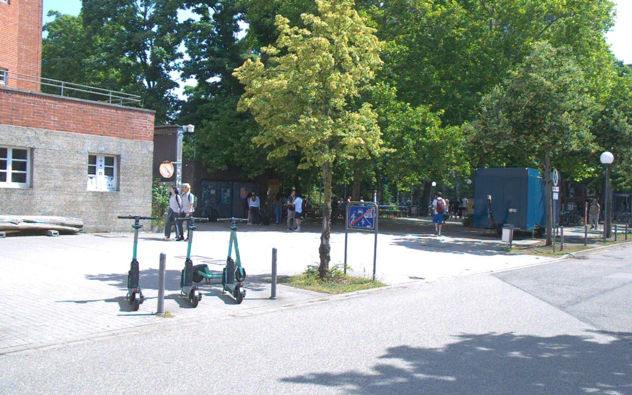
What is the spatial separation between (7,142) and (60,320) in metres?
12.1

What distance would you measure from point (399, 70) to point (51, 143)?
16.6 metres

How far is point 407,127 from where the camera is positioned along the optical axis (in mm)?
27867

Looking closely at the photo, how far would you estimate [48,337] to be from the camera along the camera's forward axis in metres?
6.93

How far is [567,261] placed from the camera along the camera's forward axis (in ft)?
62.5

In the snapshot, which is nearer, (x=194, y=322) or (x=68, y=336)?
(x=68, y=336)

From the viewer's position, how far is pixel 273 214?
1323 inches

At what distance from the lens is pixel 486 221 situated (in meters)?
27.0

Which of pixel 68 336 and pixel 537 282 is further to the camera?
pixel 537 282

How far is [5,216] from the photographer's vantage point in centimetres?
1779

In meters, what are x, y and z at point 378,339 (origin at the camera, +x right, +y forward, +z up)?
(0.75, 7.17, -1.62)

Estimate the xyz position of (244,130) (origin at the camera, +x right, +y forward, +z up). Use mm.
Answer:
(-3820, 32312, 3436)

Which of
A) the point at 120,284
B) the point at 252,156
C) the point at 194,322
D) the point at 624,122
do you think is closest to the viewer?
the point at 194,322

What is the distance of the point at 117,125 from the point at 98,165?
1.44 meters

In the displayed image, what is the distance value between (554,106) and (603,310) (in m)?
13.9

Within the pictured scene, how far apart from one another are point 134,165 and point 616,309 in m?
16.4

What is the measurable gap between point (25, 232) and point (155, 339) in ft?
42.7

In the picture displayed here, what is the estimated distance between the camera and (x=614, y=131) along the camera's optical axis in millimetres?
27580

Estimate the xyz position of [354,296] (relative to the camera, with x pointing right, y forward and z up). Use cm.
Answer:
(68, 1055, -167)

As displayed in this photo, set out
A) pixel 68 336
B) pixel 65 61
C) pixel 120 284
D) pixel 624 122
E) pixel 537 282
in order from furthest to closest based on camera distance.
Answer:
pixel 65 61, pixel 624 122, pixel 537 282, pixel 120 284, pixel 68 336

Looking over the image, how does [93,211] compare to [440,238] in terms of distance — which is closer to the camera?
[93,211]

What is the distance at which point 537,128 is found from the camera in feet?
73.4

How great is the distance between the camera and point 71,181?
1936 cm
